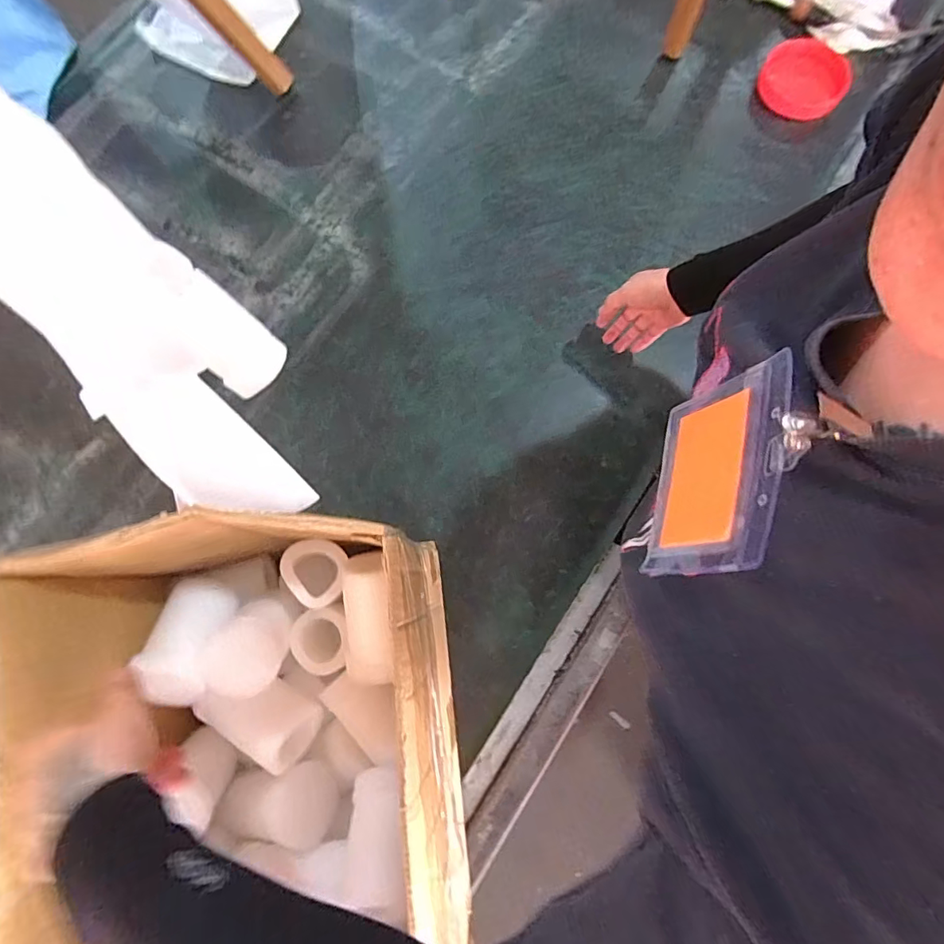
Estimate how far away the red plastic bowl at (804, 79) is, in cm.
82.5
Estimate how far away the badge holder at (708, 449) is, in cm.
24.4
